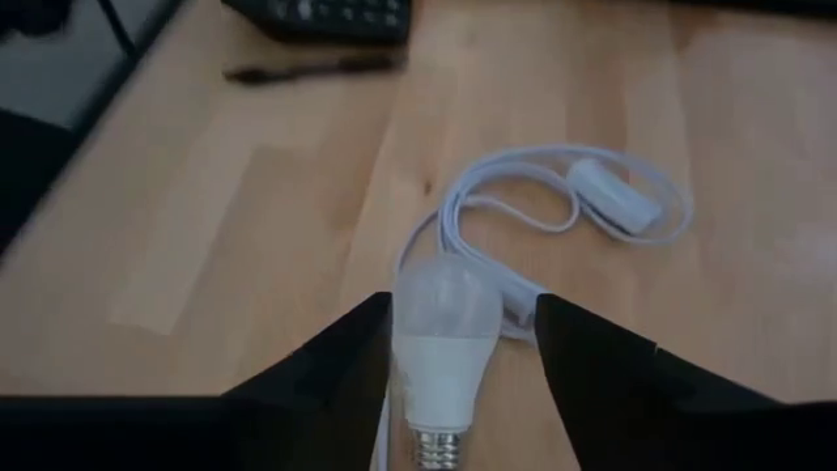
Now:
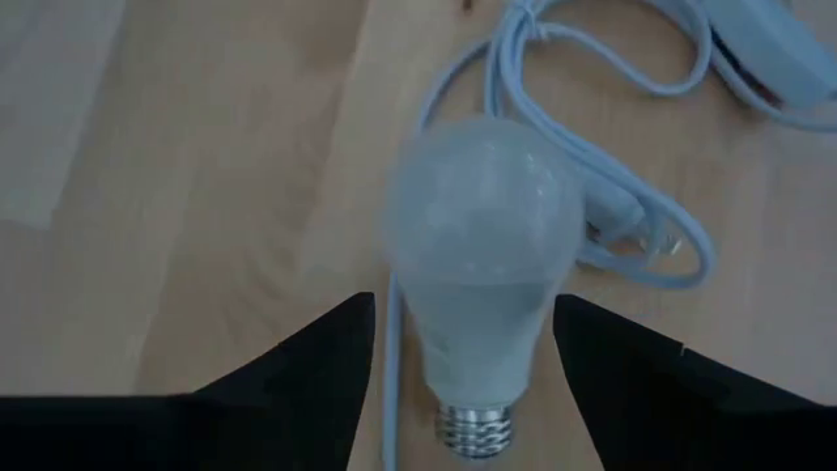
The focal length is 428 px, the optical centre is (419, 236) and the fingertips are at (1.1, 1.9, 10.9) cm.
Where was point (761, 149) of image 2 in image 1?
[625, 260]
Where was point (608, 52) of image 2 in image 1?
[514, 210]
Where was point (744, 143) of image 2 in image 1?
[613, 257]
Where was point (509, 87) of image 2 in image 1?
[449, 236]
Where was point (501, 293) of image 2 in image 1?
[456, 350]
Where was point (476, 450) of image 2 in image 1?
[436, 465]
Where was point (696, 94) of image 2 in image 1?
[575, 230]
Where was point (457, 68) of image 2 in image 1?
[419, 227]
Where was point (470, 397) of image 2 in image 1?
[433, 422]
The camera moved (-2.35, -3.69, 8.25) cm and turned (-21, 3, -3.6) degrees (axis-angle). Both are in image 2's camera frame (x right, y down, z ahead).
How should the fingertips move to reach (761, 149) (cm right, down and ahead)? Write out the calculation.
Match in image 1: (625, 260)
Lens distortion: small
With the camera's turn undone = (625, 260) rotated by (21, -3, 3.6) degrees = (609, 113)
Parallax in x = 609 - 761 = -152 px
Pixels from centre = 609 - 419 = 190 px
Depth = (focal length * move right - pixels from centre * move ahead) / parallax = (428 * (-2.35) - 190 * 8.25) / (-152) = (-1005.8 - 1567.5) / (-152) = -2573.3 / (-152) = 16.9 cm
Right of the camera ≈ 13.7 cm
Down from the camera ≈ -3.5 cm
From the fingertips = (right, down, depth) - fingertips = (13.7, -3.5, 16.9) - (1.1, 1.9, 10.9) = (12.6, -5.4, 6.0) cm
Between the fingers? no
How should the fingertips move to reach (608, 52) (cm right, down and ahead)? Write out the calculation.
Match in image 1: (514, 210)
Lens distortion: small
With the camera's turn undone = (514, 210) rotated by (21, -3, 3.6) degrees = (505, 49)
Parallax in x = 505 - 608 = -103 px
Pixels from centre = 505 - 419 = 86 px
Depth = (focal length * move right - pixels from centre * move ahead) / parallax = (428 * (-2.35) - 86 * 8.25) / (-103) = (-1005.8 - 709.5) / (-103) = -1715.3 / (-103) = 16.7 cm
Right of the camera = (x - centre x) * depth / focal length = (608 - 419) * 16.7 / 428 = 7.4 cm
Down from the camera = (y - centre y) * depth / focal length = (52 - 236) * 16.7 / 428 = -7.2 cm
From the fingertips = (right, down, depth) - fingertips = (7.4, -7.2, 16.7) - (1.1, 1.9, 10.9) = (6.3, -9.1, 5.8) cm
Between the fingers? no
